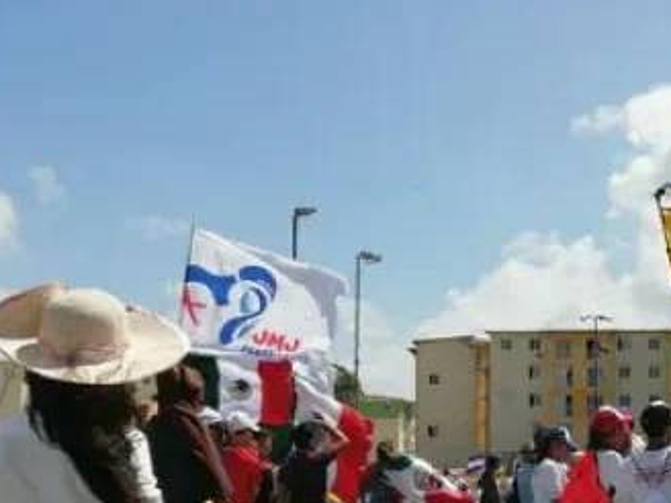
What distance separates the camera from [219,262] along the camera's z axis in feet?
39.9

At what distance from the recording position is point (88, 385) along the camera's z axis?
9.86 ft

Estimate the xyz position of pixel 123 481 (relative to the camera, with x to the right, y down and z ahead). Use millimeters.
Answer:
(-508, 558, 2953)

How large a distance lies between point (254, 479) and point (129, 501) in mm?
4776

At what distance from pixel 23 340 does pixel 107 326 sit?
32 centimetres

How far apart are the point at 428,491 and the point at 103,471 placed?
12.9 m

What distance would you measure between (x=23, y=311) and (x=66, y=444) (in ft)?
1.75

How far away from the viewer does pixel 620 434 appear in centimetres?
825

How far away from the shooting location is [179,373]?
5.29 meters

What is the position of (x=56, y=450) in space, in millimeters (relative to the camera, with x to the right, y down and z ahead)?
(-673, 485, 2982)

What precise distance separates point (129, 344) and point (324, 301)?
953cm

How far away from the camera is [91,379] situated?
2.99 metres

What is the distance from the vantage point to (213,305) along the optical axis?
1208 cm

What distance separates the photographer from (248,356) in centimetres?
1205

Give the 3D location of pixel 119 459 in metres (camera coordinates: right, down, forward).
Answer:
(-0.52, 0.51, 2.99)

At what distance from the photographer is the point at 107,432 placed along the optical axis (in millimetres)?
3011

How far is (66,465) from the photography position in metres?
2.97
